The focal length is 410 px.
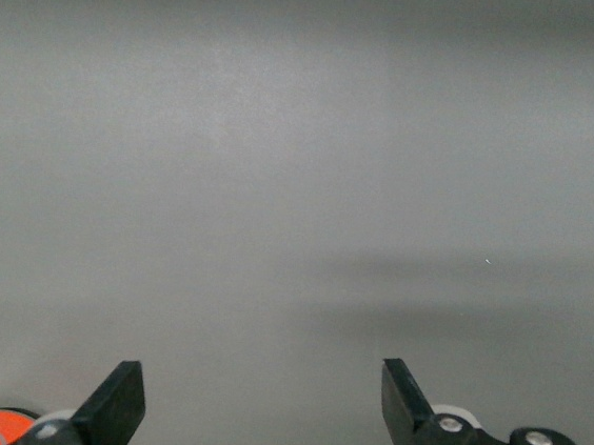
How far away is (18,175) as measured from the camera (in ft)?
1.781

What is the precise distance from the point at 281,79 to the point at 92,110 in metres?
0.250

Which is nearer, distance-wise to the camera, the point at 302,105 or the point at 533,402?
the point at 302,105

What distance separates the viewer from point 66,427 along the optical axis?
0.345ft

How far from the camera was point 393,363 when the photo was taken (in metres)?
0.143

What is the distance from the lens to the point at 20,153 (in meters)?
0.538

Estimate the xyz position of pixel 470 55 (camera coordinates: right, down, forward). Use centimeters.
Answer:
(20.7, -20.0, 49.3)

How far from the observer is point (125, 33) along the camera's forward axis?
0.510 metres

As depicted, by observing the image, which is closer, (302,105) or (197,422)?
(302,105)

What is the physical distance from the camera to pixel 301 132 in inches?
20.31

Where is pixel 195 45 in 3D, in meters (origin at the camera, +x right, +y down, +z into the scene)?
(-0.126, -0.220, 0.508)

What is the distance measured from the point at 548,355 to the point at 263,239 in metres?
0.408

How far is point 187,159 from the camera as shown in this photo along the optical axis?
0.528 metres

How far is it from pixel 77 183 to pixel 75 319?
19.3 cm

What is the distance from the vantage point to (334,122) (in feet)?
1.680

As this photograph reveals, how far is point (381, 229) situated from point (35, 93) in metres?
0.485

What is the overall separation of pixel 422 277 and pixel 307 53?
319 millimetres

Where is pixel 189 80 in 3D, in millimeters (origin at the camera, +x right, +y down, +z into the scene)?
(-136, -179, 514)

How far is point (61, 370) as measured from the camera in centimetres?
58.1

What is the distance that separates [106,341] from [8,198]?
0.239 metres
